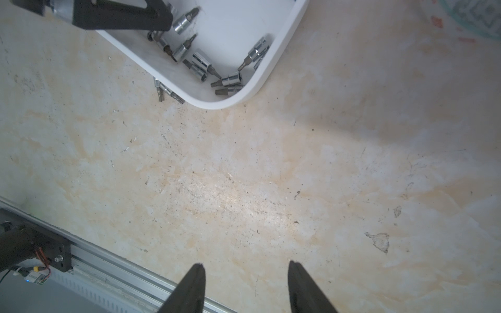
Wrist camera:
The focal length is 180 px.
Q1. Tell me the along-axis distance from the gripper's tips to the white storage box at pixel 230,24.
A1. 17.5 centimetres

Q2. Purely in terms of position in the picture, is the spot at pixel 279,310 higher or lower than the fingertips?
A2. Lower

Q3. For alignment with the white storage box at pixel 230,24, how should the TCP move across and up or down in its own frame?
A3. Left by 2.0 centimetres, then up by 13.1 centimetres

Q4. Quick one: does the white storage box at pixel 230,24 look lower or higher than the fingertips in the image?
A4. Higher

